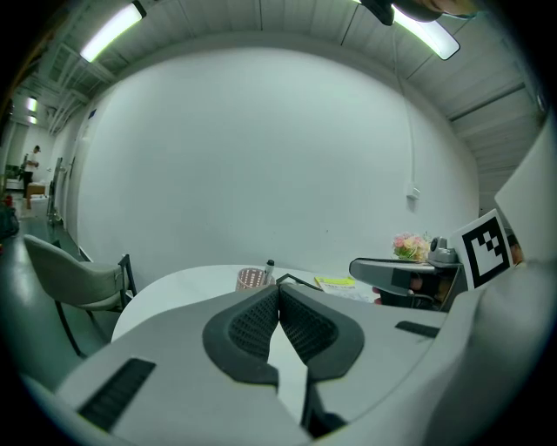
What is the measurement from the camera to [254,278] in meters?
0.321

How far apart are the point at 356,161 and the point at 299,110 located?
16.14 inches

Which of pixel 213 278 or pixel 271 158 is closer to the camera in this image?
pixel 213 278

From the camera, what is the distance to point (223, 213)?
59.9 centimetres

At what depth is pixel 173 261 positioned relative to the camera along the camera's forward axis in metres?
0.609

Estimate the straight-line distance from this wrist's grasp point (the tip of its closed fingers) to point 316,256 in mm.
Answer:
563

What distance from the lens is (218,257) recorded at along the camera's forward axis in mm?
611

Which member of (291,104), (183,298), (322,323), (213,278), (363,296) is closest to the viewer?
(322,323)

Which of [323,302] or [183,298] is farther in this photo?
[183,298]

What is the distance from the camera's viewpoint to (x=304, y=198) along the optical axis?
60.6cm

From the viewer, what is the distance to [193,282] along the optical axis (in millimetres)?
334

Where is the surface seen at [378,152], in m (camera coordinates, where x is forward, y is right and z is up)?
(0.606, 0.580, 0.410)

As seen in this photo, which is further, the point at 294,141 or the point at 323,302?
the point at 294,141

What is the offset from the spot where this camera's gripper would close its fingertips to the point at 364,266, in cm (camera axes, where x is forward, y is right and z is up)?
(3.0, 9.7, -0.1)

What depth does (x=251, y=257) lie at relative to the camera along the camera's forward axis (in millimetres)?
615

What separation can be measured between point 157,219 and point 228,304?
0.844m

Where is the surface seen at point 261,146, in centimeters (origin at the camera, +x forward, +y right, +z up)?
(58.3, -8.3, 36.5)

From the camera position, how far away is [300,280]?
504 millimetres

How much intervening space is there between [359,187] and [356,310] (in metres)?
0.711

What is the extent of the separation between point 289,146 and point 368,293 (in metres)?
0.774

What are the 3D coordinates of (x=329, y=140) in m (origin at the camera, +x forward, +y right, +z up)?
(0.592, 0.262, 0.422)

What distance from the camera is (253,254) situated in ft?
2.016

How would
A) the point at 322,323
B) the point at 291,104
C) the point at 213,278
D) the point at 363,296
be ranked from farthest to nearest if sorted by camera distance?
the point at 291,104, the point at 363,296, the point at 213,278, the point at 322,323

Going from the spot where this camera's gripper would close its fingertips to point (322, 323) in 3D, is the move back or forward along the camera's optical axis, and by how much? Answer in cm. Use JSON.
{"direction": "back", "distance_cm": 5.0}

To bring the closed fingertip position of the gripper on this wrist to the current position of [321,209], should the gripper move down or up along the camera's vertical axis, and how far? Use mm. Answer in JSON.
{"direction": "up", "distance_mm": 114}

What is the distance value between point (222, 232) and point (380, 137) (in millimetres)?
1059

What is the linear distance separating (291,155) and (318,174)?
0.156 metres
